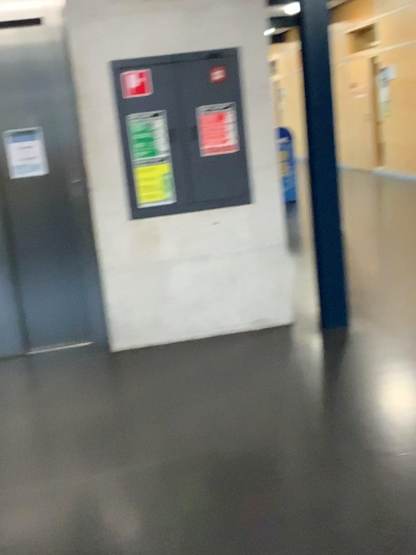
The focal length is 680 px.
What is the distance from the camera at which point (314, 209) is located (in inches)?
166

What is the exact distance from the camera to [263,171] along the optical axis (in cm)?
427

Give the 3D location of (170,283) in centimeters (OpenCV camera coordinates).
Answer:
(-24, 4, 435)

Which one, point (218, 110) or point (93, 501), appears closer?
point (93, 501)

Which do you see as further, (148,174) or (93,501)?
(148,174)

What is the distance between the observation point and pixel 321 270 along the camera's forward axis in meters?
4.27

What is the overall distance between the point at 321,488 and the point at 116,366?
1771 millimetres

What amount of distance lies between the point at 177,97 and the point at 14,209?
1272 millimetres

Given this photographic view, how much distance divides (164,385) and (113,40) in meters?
2.03

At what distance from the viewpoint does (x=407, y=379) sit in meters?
3.42

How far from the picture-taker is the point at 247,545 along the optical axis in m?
2.32

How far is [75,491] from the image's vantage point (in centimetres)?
276

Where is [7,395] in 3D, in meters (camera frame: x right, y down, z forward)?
(-1.11, 0.65, 3.80)

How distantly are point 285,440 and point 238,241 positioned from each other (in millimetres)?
1660

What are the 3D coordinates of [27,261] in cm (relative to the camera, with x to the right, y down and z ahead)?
(-118, -11, 444)

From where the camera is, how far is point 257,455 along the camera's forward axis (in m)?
2.88

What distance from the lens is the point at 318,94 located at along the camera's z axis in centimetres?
409

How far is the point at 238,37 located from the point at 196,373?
201 centimetres

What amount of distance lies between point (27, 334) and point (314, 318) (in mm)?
1906

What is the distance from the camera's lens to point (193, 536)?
7.86 ft
